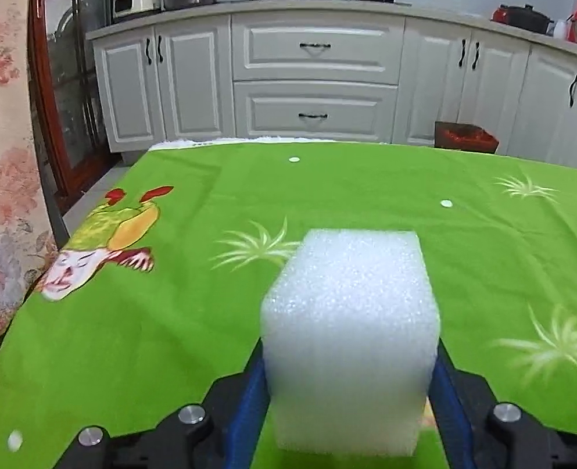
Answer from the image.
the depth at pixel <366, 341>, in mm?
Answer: Roughly 94 mm.
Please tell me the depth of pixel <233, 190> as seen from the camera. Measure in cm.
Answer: Roughly 29.9 cm.
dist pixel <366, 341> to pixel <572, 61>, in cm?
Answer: Roughly 141.7 cm.
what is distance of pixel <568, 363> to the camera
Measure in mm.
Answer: Roughly 139 mm.
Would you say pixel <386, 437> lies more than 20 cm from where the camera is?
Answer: Nope.
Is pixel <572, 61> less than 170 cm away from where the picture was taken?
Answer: Yep.
